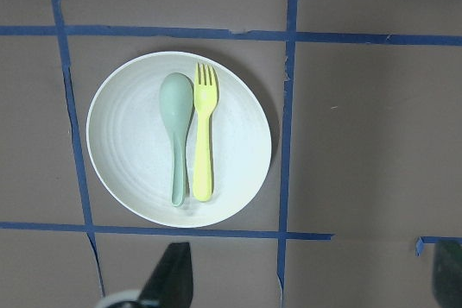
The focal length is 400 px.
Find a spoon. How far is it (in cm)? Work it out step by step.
Position in the image: (176, 91)
Edges: (176, 72), (176, 205)
Size in the image = 205 − 72 = 133 px
True size ≈ 14.8 cm
Depth = focal length × true size ÷ size in the image = 400 × 14.8 ÷ 133 = 44.5 cm
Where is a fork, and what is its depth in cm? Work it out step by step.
Position in the image: (205, 95)
Edges: (204, 200), (206, 65)
Size in the image = √((206 − 204)² + (200 − 65)²) = 135 px
True size ≈ 15.2 cm
Depth = focal length × true size ÷ size in the image = 400 × 15.2 ÷ 135 = 45.0 cm
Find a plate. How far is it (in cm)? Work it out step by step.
Position in the image: (129, 142)
Edges: (86, 139), (270, 139)
Size in the image = 270 − 86 = 184 px
True size ≈ 19.5 cm
Depth = focal length × true size ÷ size in the image = 400 × 19.5 ÷ 184 = 42.4 cm
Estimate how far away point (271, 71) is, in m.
0.427
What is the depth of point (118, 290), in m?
0.530
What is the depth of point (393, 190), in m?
0.471
